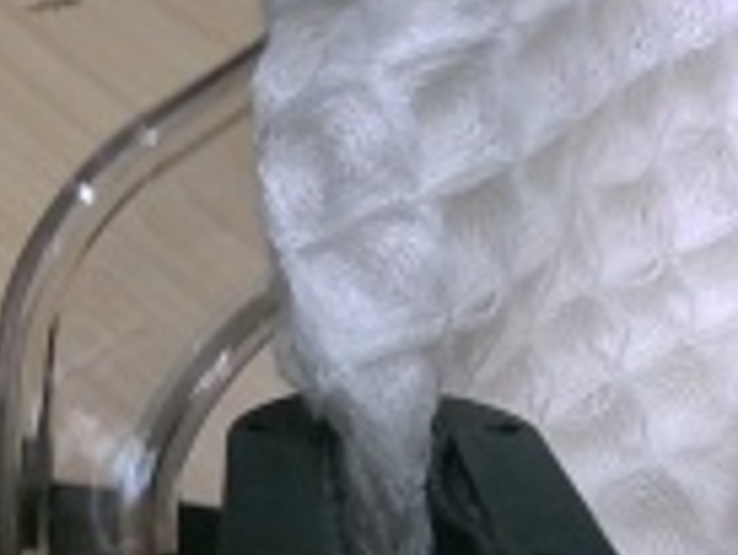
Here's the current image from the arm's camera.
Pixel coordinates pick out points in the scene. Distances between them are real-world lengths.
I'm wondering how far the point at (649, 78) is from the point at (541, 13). 4.3 centimeters
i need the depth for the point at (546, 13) 12.4 centimeters
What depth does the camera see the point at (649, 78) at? 16.1 centimeters
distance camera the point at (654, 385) 17.1 centimeters
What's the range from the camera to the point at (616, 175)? 16.2 centimeters
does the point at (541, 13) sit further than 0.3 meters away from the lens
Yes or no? no
